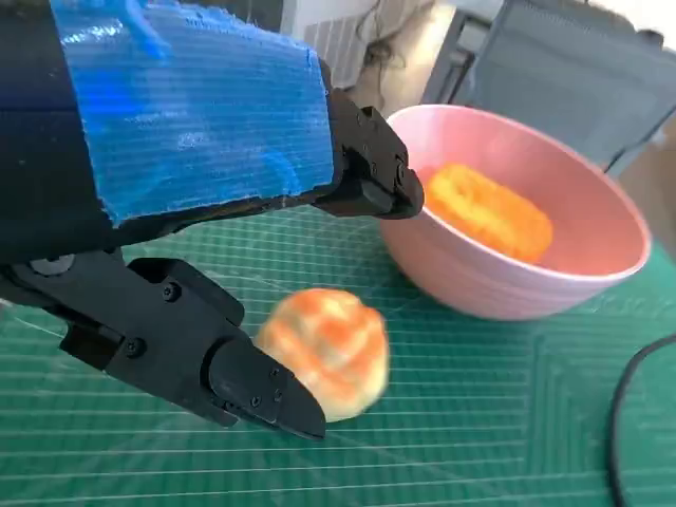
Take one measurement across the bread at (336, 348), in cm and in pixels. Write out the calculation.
Physical span ~ 7.2 cm
Endpoints: (287, 296), (379, 395)
Span in pixels = sqrt((379 - 287)**2 + (395 - 296)**2) = 135 px
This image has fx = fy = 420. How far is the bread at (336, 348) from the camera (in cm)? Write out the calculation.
Distance = focal length * physical span / span in pixels = 420 * 7.2 / 135 = 22.4 cm
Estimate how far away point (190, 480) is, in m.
0.195
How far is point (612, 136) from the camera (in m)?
0.978
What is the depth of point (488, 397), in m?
0.268
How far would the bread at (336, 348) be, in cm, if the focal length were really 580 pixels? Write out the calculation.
Distance = focal length * physical span / span in pixels = 580 * 7.2 / 135 = 30.9 cm
